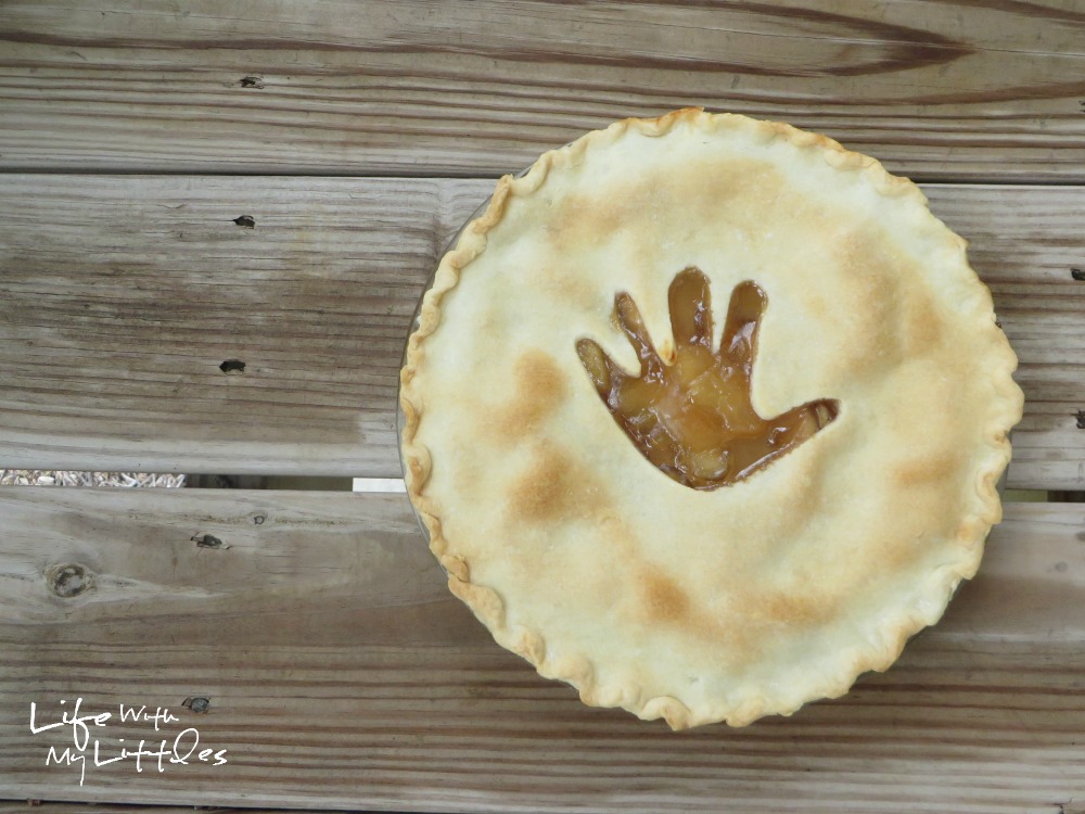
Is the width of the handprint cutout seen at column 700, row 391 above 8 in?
no
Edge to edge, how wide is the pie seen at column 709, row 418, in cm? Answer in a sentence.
The real-world width of the pie seen at column 709, row 418 is close to 24.4 cm.
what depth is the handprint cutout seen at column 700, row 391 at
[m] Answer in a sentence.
The handprint cutout seen at column 700, row 391 has a depth from the camera of 0.494 m.
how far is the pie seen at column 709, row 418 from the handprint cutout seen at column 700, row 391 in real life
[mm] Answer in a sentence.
Taking depth into account, the handprint cutout seen at column 700, row 391 and the pie seen at column 709, row 418 are 12 mm apart.
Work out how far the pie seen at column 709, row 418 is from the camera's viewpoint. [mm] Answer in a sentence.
In this image, the depth of the pie seen at column 709, row 418 is roughly 491 mm.
